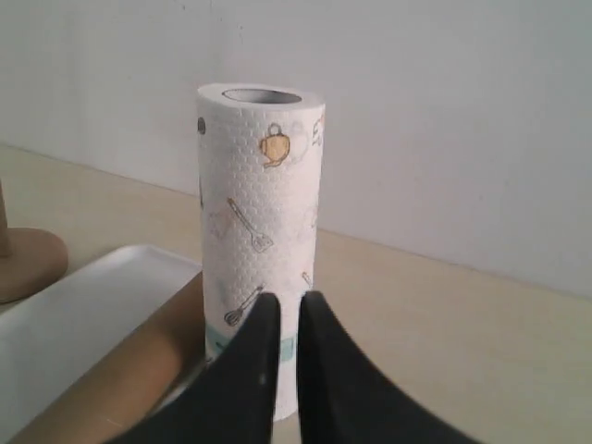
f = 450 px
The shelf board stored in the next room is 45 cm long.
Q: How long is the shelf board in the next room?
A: 45 cm
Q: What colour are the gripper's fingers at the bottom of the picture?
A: The gripper's fingers are black.
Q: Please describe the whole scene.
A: A patterned paper towel roll stands upright on a pale surface in front of a plain wall. To its left are a white tray-like object, a brown rounded piece and part of a round brown base. Dark gripper fingers reach in from the bottom.
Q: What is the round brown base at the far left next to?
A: The white tray-like object
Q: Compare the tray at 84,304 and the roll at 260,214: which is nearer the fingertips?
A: roll
